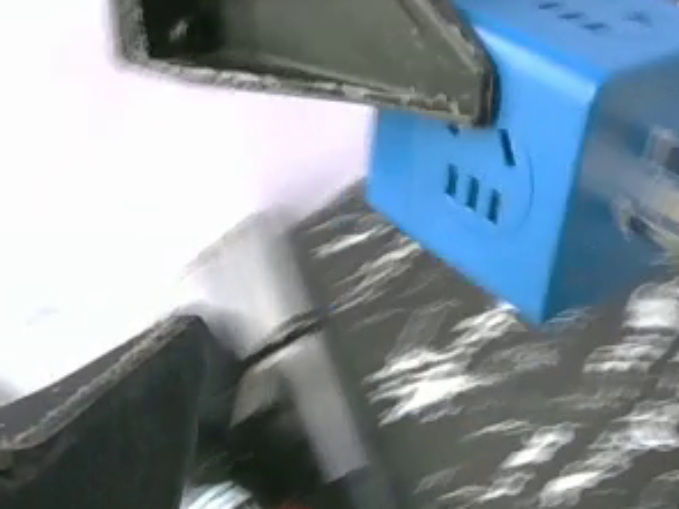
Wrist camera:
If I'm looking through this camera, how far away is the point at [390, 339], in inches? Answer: 25.8 inches
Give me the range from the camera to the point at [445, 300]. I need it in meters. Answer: 0.644 meters
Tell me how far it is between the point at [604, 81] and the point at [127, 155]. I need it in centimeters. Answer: 70.1 centimeters
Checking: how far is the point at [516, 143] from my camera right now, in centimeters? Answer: 17.2 centimeters
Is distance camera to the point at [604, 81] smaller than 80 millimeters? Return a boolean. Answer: false
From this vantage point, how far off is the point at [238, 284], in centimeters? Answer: 81.8 centimeters
